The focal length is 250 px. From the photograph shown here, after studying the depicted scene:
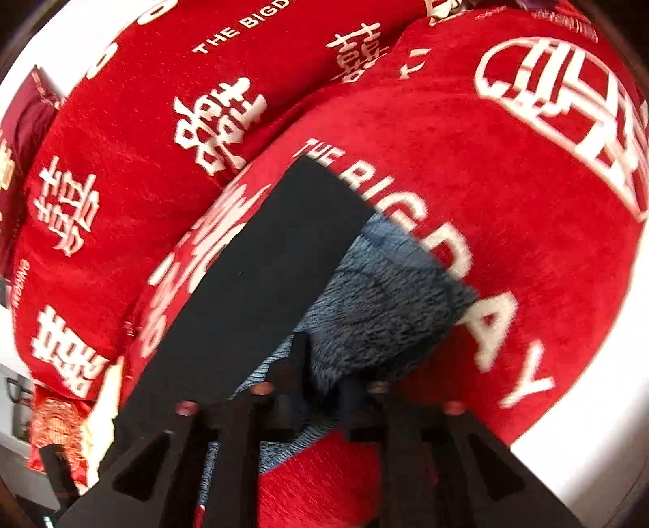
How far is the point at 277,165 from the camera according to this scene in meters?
0.30

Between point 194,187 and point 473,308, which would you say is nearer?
point 473,308

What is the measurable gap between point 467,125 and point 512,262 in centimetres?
11.6

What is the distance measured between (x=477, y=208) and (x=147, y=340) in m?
0.49

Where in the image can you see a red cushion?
(24, 118)

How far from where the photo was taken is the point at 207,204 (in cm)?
45.7

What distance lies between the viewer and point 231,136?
0.38 m

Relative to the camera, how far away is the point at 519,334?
0.08 metres

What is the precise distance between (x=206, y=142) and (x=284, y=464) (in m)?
0.47

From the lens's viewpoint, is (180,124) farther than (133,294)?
No

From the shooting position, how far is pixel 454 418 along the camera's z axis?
61mm

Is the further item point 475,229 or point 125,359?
point 125,359

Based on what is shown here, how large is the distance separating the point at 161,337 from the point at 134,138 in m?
0.38

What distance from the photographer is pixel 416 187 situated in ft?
0.47

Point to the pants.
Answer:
(377, 300)

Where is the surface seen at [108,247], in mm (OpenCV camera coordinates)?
(-459, -63, 401)

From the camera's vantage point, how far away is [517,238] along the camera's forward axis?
98 millimetres

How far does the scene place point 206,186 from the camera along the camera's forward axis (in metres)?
0.43

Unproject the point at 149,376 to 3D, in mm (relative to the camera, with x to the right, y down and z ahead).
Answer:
(-186, 110, 213)
